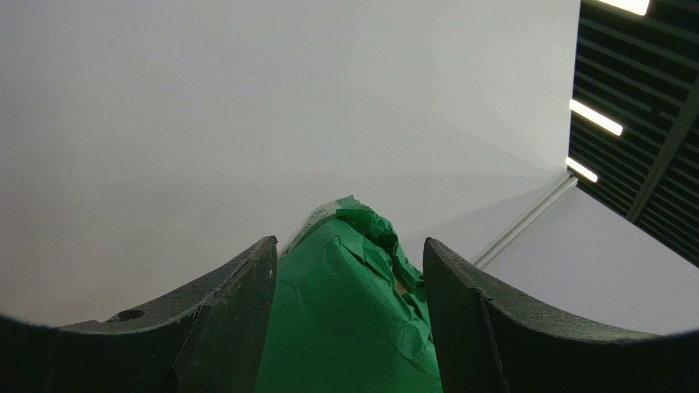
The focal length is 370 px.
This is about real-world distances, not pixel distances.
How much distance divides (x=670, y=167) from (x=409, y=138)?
2.863 metres

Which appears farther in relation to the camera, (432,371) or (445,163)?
(445,163)

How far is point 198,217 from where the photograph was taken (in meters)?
0.353

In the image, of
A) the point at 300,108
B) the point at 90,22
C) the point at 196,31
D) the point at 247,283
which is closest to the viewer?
the point at 247,283

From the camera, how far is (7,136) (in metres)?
0.226

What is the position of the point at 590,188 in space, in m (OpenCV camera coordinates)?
(2.266, -0.075, 3.449)

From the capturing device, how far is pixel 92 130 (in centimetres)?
25.2

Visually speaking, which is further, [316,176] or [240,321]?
[316,176]

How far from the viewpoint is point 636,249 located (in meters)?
0.825

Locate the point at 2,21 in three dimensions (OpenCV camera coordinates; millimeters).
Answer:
(-183, -92, 196)

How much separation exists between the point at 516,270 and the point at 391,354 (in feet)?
2.801

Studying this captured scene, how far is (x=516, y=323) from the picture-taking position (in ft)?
0.224

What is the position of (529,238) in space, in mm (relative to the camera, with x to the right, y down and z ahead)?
(452, 106, 925)

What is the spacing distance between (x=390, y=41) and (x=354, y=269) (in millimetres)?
267

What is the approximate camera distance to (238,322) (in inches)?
3.79

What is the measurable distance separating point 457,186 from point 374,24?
367 millimetres

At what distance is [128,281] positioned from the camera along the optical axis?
35.2cm

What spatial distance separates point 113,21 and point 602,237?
0.998m

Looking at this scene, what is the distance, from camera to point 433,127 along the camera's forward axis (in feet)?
1.611

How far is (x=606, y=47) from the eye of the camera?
2.121 metres

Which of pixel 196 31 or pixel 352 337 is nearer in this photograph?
pixel 352 337

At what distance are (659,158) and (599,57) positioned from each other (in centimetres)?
80.9

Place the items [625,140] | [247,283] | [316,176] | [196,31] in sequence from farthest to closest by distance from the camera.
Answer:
[625,140]
[316,176]
[196,31]
[247,283]
